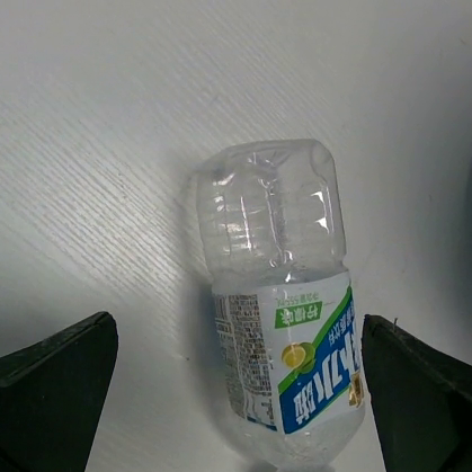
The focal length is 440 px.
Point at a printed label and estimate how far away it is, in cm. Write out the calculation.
Pixel: (290, 349)
Edge pixels: (280, 286), (305, 427)
Apparent span = √((305 − 280)² + (427 − 286)²) = 143 px
Physical span ≈ 6.8 cm
Depth = focal length × physical span / apparent span = 440 × 6.8 / 143 = 20.9 cm
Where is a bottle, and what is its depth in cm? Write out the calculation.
Pixel: (267, 196)
Edge pixels: (219, 337), (354, 319)
Apparent span = √((354 − 219)² + (337 − 319)²) = 136 px
Physical span ≈ 7.0 cm
Depth = focal length × physical span / apparent span = 440 × 7.0 / 136 = 22.6 cm
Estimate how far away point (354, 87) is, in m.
0.30
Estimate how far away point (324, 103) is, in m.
0.29
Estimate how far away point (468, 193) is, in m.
0.35
